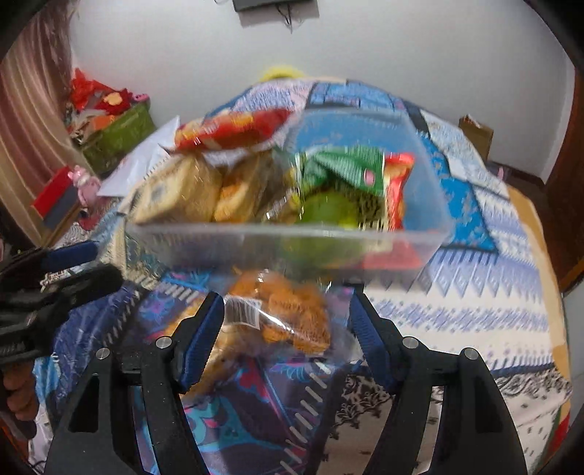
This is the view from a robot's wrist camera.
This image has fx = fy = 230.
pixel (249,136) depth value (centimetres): 15.1
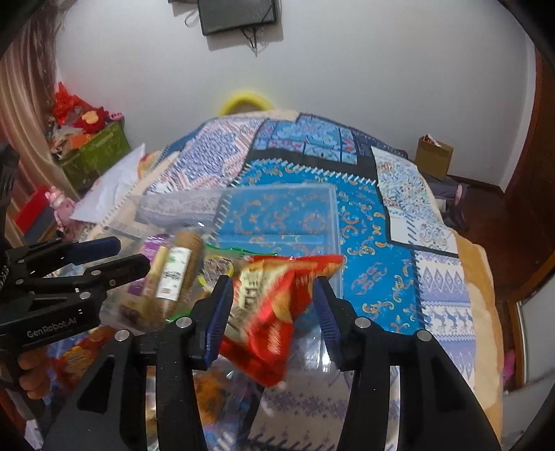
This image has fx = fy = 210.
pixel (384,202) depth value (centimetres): 27.8
